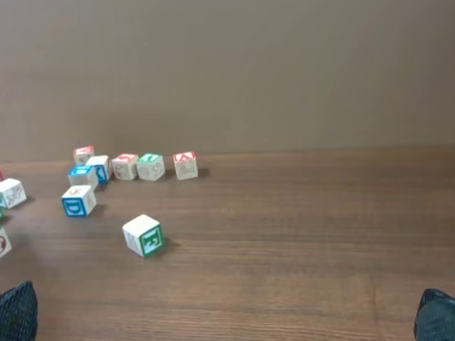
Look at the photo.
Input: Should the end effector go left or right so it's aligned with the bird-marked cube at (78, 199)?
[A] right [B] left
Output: B
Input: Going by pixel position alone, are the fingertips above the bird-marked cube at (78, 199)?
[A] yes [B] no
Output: B
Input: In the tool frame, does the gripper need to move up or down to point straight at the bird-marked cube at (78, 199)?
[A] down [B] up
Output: A
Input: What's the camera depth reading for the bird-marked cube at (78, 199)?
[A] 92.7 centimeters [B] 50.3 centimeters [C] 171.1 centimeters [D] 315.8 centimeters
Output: B
